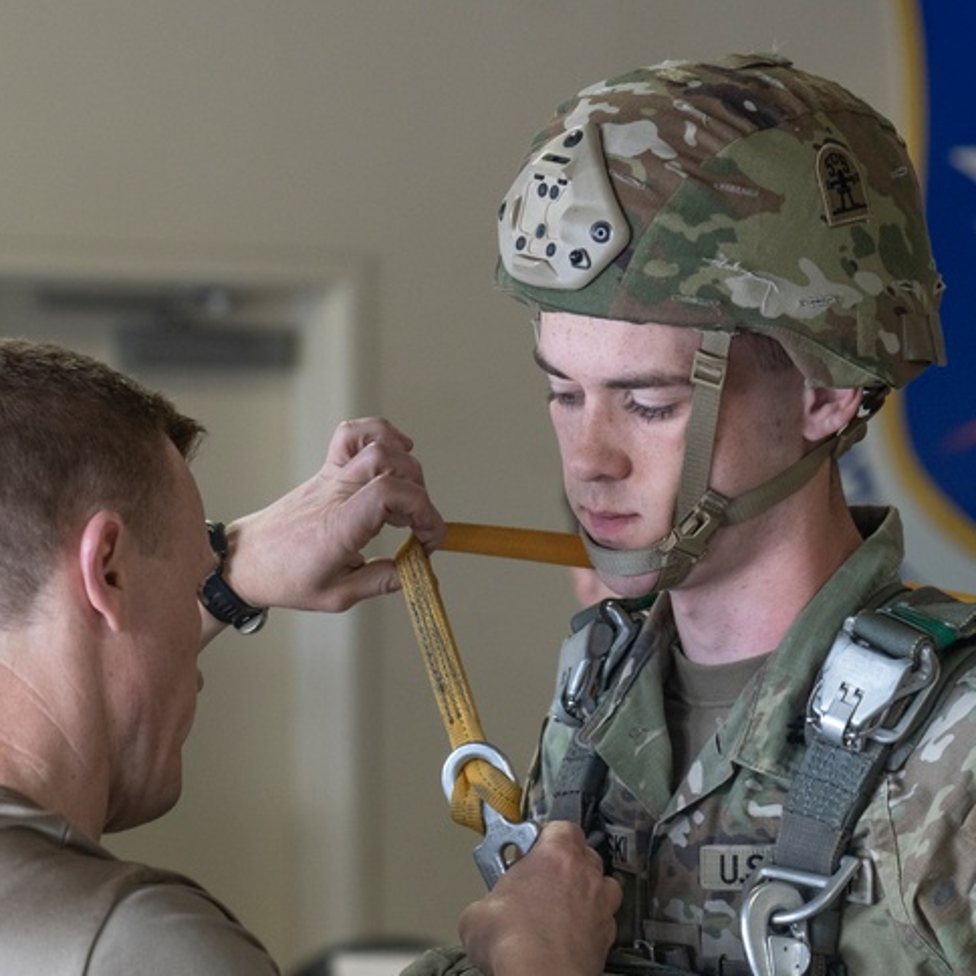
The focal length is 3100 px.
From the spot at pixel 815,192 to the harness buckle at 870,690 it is 1.0 feet.
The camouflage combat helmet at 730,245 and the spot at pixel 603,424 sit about 0.4 feet from each other.
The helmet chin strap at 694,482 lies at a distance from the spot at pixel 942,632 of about 0.6 feet.
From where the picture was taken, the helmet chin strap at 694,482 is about 5.9 feet away.
